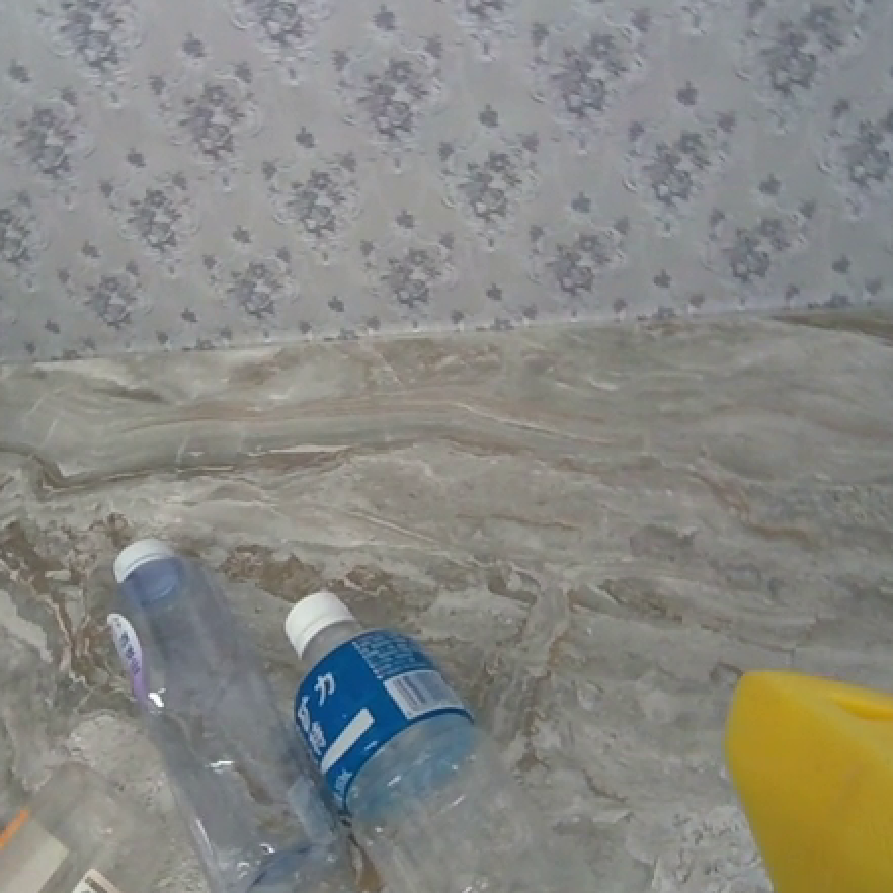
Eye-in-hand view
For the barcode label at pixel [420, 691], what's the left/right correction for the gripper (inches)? right by 1.3 inches
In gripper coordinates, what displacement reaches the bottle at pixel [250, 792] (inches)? left by 1.3 inches, down by 7.7 inches, forward by 5.9 inches
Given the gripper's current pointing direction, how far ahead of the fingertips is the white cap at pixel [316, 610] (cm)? 21.8 centimetres
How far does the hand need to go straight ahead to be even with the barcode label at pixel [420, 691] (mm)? 162 millimetres
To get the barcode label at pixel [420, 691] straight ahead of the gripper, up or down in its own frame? down
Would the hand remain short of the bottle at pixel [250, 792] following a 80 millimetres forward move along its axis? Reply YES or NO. YES
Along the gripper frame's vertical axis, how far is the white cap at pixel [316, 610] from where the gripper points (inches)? down by 6.3 inches
